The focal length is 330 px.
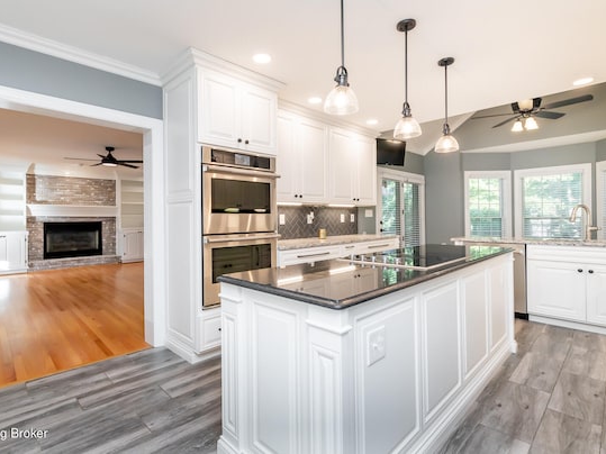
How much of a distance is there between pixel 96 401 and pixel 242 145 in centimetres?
226

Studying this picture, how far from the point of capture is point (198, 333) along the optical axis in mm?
2694

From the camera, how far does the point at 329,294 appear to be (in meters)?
1.20

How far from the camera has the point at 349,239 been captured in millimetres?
4348

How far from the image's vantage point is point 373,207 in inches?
223

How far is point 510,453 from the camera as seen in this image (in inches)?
67.1

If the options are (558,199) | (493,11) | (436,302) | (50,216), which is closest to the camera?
(436,302)

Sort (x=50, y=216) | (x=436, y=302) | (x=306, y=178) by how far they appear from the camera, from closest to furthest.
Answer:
(x=436, y=302) → (x=306, y=178) → (x=50, y=216)

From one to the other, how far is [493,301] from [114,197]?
9340 mm

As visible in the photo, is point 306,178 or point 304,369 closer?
point 304,369

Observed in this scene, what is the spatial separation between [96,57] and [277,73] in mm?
1535

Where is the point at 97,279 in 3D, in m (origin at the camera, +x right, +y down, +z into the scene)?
(-4.16, 1.05, 6.39)

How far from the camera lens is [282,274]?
1.62 metres

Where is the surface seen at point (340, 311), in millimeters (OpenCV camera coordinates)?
(126, 295, 1147)

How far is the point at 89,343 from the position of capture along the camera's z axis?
10.1 ft

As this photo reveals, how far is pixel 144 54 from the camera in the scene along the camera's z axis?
264 centimetres

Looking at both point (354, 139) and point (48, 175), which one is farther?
point (48, 175)

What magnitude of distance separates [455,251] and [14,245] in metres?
8.89

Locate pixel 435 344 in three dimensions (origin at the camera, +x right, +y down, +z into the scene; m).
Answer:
(0.68, 0.61, 1.74)

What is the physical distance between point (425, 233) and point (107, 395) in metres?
6.49

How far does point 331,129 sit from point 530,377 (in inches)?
132

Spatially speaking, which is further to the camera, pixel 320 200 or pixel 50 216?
pixel 50 216

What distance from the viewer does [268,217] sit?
10.6ft
